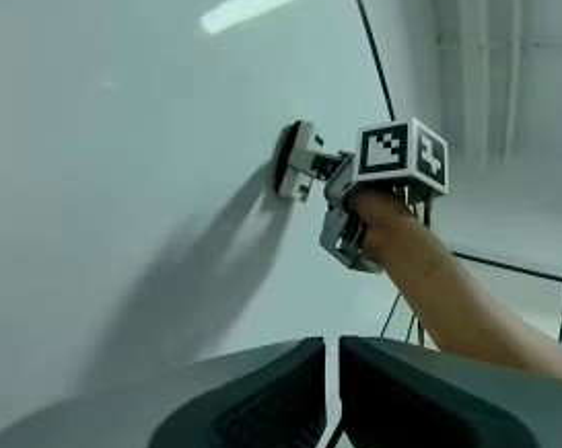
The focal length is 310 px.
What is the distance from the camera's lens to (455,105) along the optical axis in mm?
2296

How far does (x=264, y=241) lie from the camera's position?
44.6cm

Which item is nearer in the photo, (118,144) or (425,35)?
(118,144)

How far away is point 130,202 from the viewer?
0.29 m

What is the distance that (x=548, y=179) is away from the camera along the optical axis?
205.1 centimetres

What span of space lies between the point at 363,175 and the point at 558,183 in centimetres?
283.3

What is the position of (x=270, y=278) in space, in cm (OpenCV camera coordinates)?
(-1.6, 8.3, 47.2)

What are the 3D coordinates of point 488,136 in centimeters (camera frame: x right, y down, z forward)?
(182.5, -76.0, 229.3)

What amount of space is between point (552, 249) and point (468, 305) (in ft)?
8.14

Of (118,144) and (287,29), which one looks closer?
(118,144)

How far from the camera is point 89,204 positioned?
0.27 m

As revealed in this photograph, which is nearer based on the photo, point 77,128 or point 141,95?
point 77,128

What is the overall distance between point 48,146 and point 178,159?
0.413 feet

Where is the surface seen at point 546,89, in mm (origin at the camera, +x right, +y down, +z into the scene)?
(2021, -1020, 1725)

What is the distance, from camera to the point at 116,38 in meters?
0.24

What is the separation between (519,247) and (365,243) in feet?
7.93

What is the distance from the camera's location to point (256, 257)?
0.44m

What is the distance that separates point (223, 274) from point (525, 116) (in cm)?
280.3

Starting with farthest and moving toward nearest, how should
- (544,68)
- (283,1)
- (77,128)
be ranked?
(544,68) → (283,1) → (77,128)

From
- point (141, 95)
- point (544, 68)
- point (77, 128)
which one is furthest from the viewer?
point (544, 68)

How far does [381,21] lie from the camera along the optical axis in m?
1.26

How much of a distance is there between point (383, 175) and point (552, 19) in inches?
94.03

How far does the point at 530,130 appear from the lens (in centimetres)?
207.5
